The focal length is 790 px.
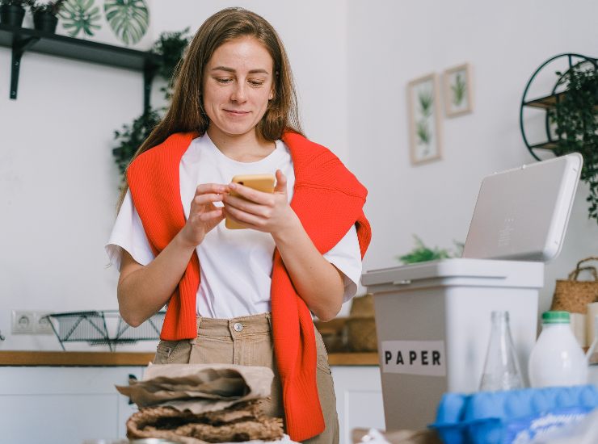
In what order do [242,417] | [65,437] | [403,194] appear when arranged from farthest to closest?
1. [403,194]
2. [65,437]
3. [242,417]

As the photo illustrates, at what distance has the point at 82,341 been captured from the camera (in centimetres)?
264

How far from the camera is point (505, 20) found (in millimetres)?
3043

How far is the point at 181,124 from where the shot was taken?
138cm

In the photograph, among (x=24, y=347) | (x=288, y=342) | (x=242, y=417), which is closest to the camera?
(x=242, y=417)

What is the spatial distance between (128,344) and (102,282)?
287 mm

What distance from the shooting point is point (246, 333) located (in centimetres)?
119

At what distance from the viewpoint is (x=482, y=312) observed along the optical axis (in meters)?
1.09

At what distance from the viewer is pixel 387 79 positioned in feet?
11.8

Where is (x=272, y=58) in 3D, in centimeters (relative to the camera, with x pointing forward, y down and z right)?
(133, -27, -4)

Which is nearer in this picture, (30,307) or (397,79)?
(30,307)

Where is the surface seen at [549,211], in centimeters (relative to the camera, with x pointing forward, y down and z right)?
(118, -1, 37)

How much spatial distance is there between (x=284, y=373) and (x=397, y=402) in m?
0.18

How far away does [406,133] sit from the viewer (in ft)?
11.3

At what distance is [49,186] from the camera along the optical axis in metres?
3.04

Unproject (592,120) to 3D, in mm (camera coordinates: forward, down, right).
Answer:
(2520, -323, 934)

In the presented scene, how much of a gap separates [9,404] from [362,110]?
2131 millimetres

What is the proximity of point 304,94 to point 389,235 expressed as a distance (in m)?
0.80

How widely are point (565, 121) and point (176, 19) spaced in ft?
5.58

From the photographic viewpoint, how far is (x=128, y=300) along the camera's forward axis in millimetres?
1226

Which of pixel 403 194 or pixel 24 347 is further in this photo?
pixel 403 194

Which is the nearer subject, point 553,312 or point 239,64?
point 553,312

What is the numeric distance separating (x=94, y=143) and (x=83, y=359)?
106cm
